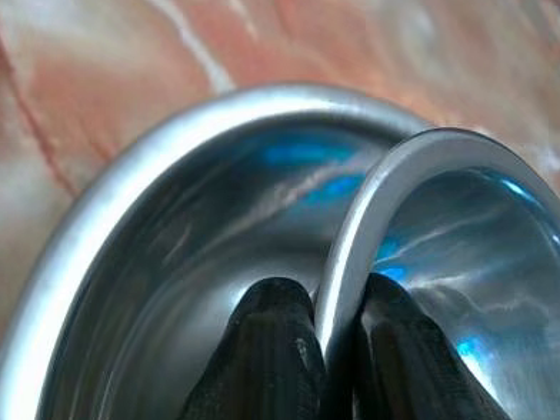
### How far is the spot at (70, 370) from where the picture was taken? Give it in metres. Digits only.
0.100

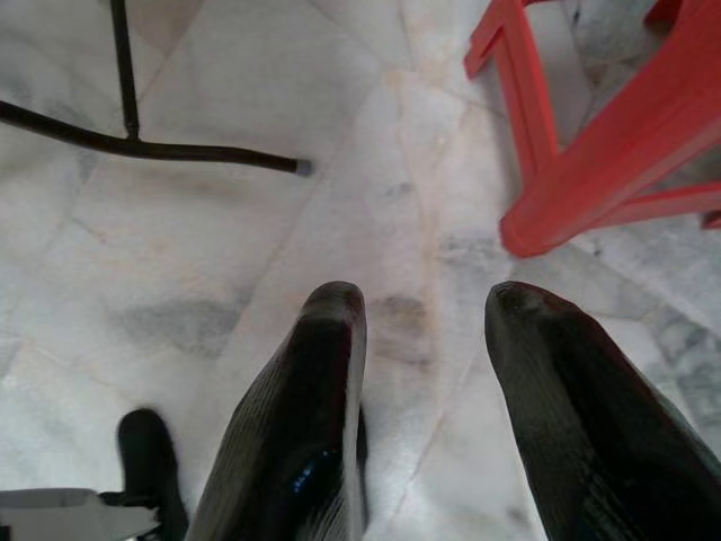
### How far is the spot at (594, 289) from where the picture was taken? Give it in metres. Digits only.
0.667

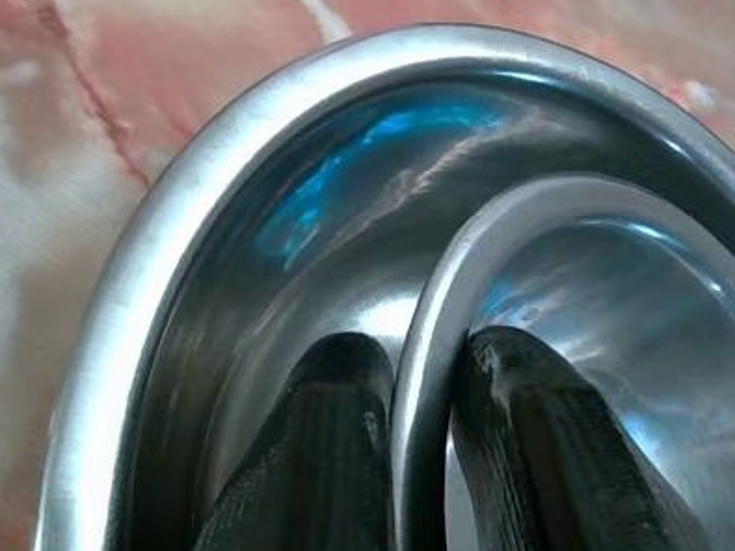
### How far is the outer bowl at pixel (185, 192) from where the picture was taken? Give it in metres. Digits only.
0.099

